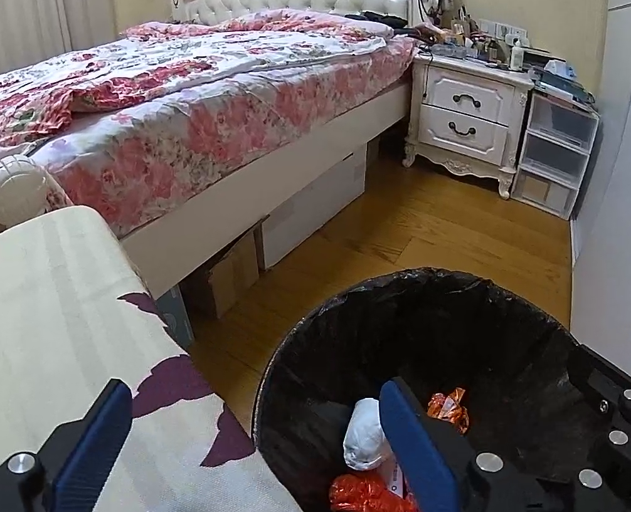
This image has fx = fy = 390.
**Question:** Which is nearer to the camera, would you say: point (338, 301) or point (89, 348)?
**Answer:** point (89, 348)

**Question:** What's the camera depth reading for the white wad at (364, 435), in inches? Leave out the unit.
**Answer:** 11

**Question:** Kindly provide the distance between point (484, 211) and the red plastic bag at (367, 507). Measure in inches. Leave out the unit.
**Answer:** 59

